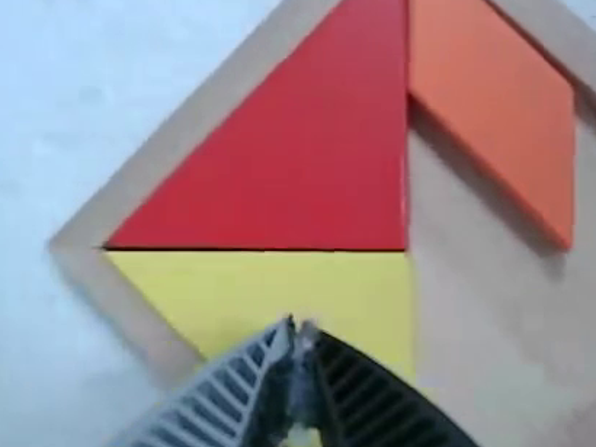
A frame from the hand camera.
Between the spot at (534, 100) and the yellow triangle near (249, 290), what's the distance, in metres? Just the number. 0.068
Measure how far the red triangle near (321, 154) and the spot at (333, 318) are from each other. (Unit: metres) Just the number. 0.033
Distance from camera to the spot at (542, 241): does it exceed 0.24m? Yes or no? No.
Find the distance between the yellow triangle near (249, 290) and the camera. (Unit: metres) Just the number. 0.136
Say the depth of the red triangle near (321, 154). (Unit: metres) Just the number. 0.135
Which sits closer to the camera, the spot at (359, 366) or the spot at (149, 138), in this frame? spot at (359, 366)
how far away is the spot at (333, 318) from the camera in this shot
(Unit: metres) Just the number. 0.133
